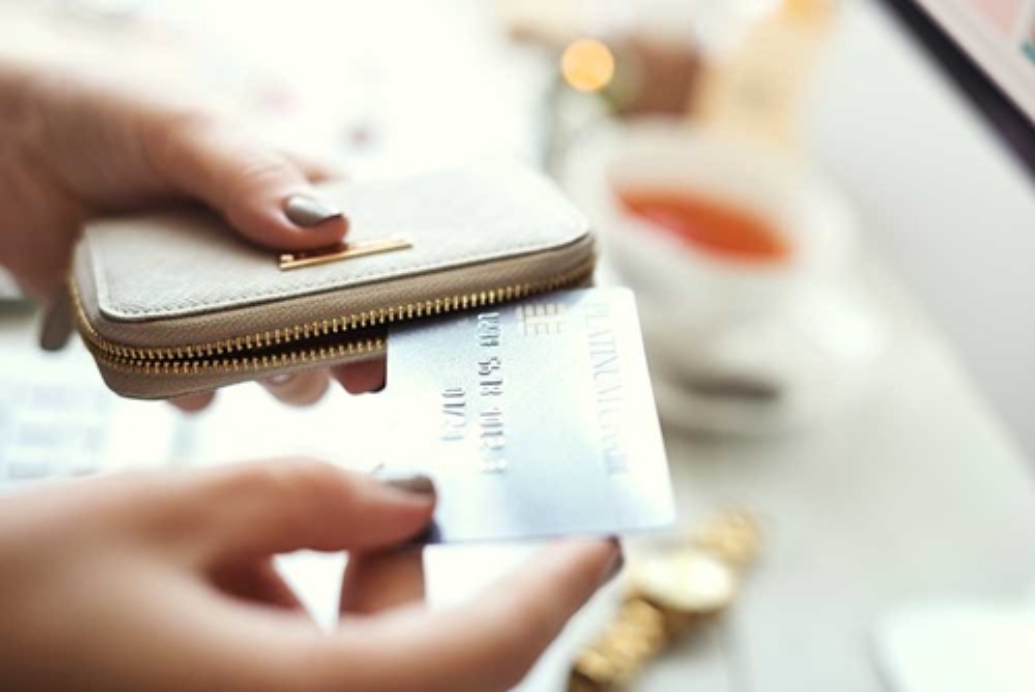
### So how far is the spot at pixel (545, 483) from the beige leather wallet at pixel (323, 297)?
0.073m.

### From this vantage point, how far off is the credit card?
0.363m.

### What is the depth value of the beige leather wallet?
0.389m.

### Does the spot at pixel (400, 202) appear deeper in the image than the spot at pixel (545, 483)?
Yep.

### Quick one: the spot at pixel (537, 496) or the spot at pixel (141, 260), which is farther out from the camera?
The spot at pixel (141, 260).

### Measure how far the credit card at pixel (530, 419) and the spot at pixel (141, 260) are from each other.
0.107m.

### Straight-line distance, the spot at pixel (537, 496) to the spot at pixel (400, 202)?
0.106m.

